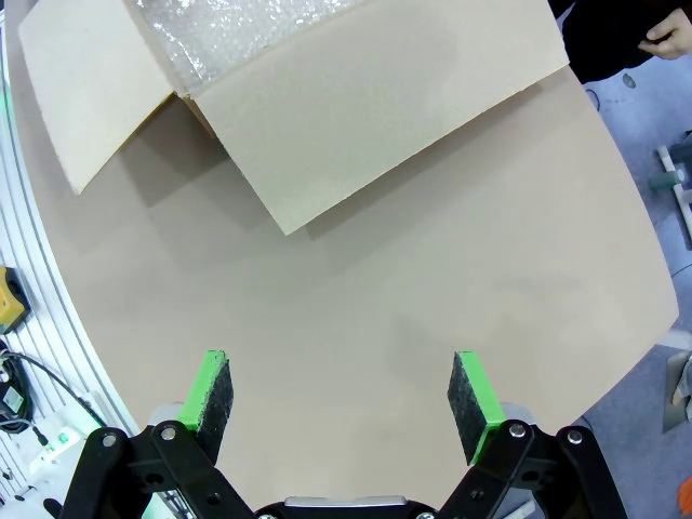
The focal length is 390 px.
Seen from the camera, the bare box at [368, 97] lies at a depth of 25.8 cm.
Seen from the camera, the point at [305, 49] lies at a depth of 23.6 cm.
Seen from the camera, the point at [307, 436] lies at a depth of 34.6 cm.
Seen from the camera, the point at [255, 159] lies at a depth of 25.6 cm.
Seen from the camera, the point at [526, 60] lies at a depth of 27.2 cm.
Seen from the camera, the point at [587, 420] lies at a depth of 112.2 cm.
